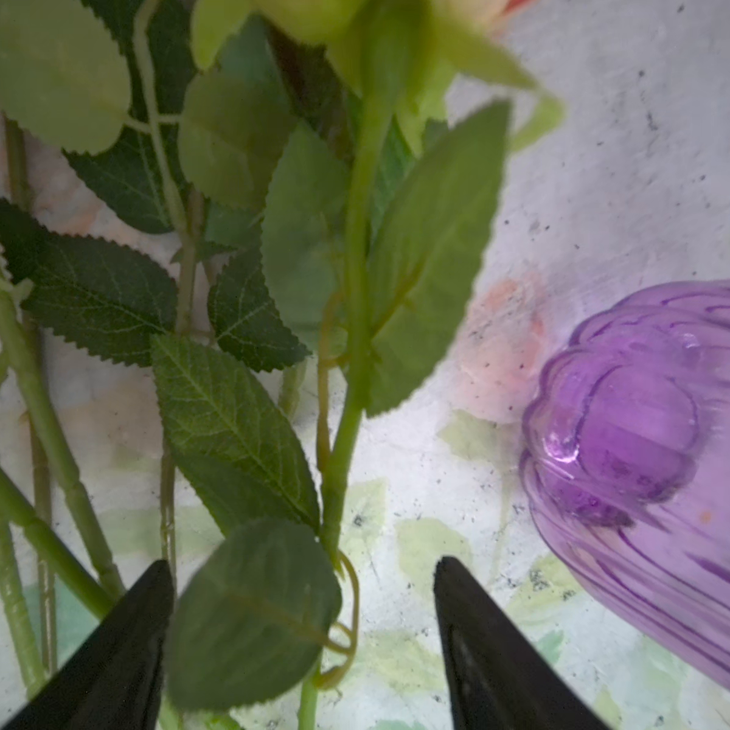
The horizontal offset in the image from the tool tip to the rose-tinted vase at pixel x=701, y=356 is 9.9 centimetres right.
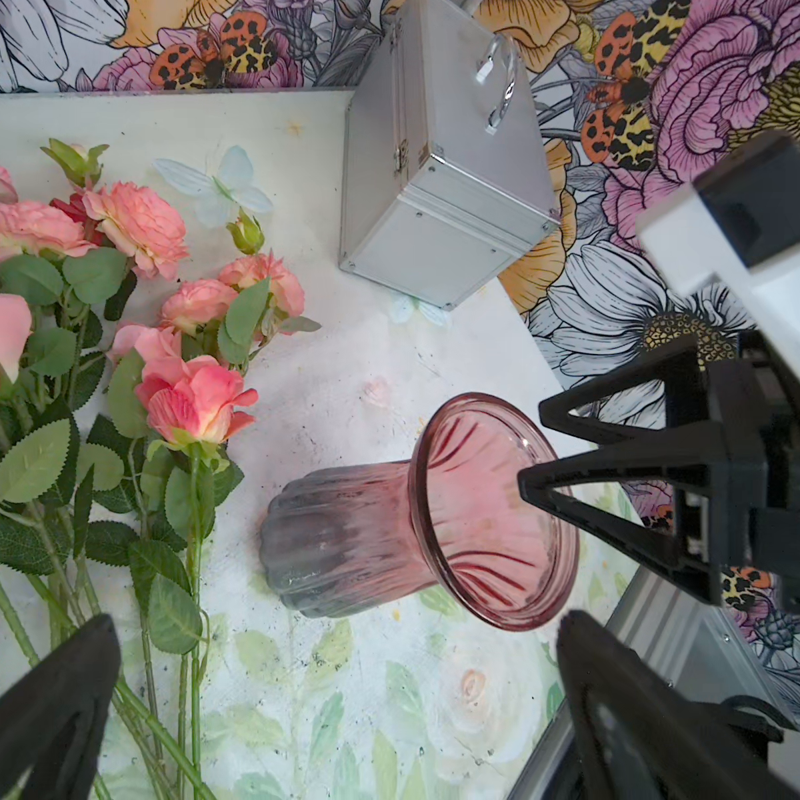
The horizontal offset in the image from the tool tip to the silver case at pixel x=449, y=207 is 9.7 centimetres right.
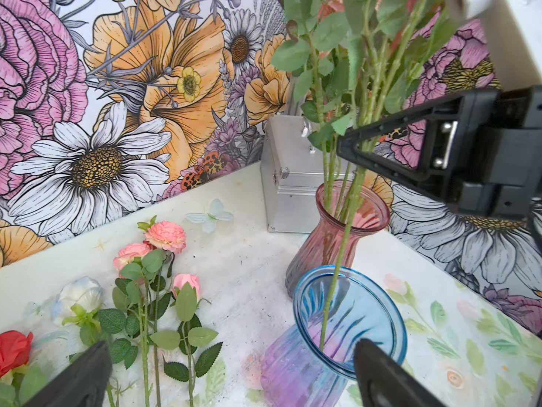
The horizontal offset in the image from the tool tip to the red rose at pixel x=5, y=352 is 32.2 centimetres left.
